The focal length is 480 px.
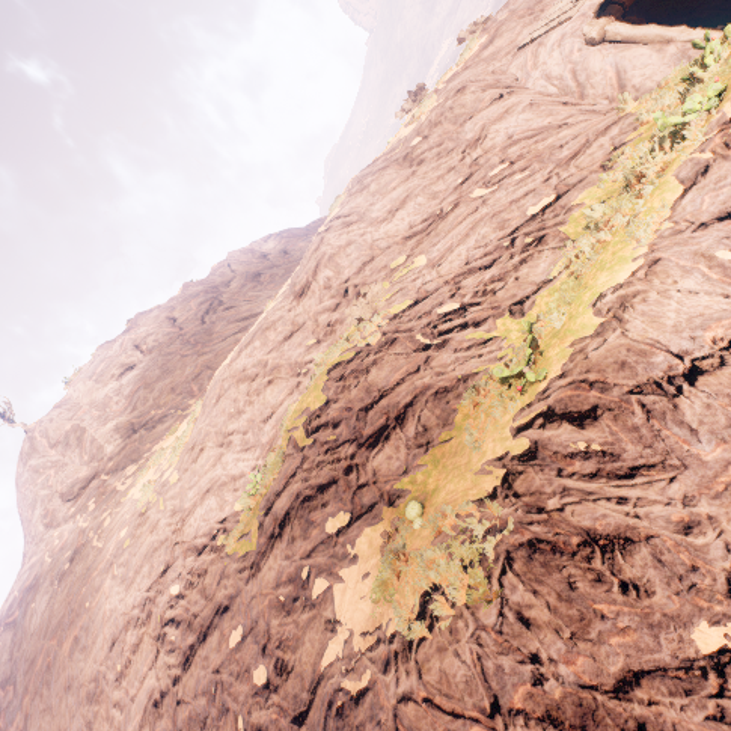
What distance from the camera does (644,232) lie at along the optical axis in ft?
19.5

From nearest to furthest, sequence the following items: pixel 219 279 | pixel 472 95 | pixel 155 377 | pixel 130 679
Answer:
1. pixel 130 679
2. pixel 472 95
3. pixel 155 377
4. pixel 219 279

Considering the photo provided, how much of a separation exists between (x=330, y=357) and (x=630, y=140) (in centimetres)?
680

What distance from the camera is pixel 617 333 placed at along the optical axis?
5438mm

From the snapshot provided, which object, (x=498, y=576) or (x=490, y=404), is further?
(x=490, y=404)

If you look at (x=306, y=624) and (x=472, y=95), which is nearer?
(x=306, y=624)

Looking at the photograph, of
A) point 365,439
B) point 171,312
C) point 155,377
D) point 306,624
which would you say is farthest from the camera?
point 171,312

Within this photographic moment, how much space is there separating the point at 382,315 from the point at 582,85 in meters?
7.71

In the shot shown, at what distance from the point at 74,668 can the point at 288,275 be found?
28360 mm

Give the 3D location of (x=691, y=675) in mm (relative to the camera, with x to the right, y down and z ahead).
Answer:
(2440, 2331, 3947)

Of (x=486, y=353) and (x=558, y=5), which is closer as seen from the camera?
(x=486, y=353)

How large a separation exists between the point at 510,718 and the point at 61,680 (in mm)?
17209

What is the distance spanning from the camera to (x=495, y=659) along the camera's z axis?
4516 millimetres

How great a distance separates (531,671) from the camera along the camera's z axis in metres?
4.39

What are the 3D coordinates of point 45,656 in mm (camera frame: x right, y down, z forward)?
(-11498, 10400, 17084)

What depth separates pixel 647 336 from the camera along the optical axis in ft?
17.1

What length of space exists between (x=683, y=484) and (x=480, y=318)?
4187 millimetres

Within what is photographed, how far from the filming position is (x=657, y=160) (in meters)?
6.58

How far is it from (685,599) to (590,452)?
1.40 metres

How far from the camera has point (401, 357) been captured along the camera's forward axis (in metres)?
8.89

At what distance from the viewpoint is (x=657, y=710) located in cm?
396

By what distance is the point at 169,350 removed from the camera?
32.2 metres

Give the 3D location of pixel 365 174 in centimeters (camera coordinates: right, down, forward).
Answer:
(-3, -613, 1513)
